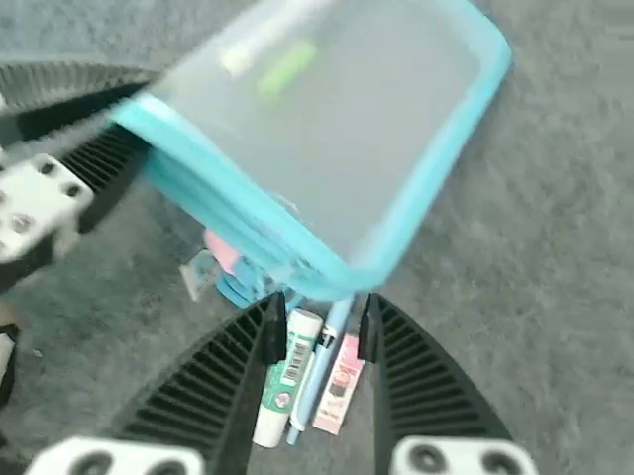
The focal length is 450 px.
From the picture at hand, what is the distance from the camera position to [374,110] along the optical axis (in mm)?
232

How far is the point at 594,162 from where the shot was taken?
0.963 ft

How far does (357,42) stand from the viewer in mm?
244

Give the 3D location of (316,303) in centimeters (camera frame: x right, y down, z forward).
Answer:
(-0.6, 4.1, 27.9)

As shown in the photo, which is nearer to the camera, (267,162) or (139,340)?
(267,162)

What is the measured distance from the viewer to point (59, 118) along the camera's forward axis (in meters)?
0.167

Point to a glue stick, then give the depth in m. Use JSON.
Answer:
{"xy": [281, 381], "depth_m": 0.266}

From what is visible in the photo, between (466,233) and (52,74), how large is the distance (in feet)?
0.767

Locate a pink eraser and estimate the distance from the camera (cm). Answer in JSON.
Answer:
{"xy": [340, 385], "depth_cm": 27.4}

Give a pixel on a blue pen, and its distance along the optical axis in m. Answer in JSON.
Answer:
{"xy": [316, 375], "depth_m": 0.271}

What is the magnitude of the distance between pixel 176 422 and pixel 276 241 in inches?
4.14

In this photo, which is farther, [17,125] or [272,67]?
[272,67]

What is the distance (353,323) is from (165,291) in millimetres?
117

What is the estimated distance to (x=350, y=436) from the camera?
28.1 centimetres

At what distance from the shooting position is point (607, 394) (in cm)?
29.6

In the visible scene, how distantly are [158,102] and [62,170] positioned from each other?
0.050m

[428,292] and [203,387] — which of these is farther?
[428,292]

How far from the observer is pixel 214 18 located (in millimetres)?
273

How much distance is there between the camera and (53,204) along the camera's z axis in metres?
0.136

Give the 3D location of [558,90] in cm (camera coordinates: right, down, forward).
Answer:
(15.1, -9.6, 29.1)
